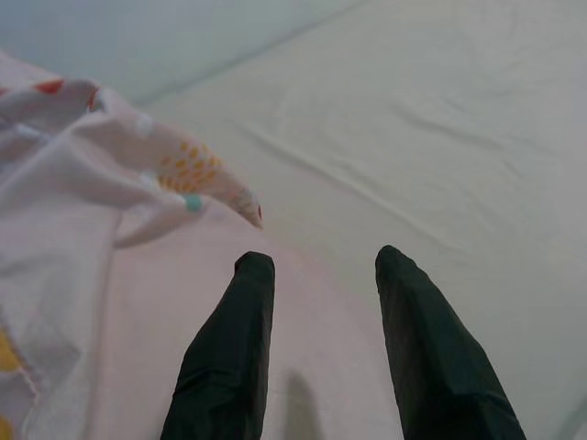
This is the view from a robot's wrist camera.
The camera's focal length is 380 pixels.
Input: What's the distance between the point at column 521, row 324 and the point at column 380, row 276? Give it in inches. A rough figure will do.
Output: about 15 in
Input: Relative to the camera, is the point at column 380, row 276 farther off than the point at column 121, row 362?
Output: no
Input: Q: distance between the point at column 296, row 38 and the point at column 437, row 218? Give it in inches. A rough figure will do.
Output: about 24 in
Input: Is the point at column 393, row 87 less than 40 in away from where the picture was taken?
Output: yes
Input: From where this photo was taken, how far away is the point at column 296, row 38? Give it in inches. A rough figure will do.
Output: about 35 in
Input: Depth of the point at column 437, row 218 from the viewer? Give it in inches. A rough figure will do.
Output: about 20 in
Input: what is distance of the point at column 521, row 324 to the camera
Give it in inches. A rough figure will do.
Output: about 16 in
Input: How far is the point at column 81, row 376 from the point at column 393, row 87? Give it in inches. A rough figure will do.
Output: about 27 in
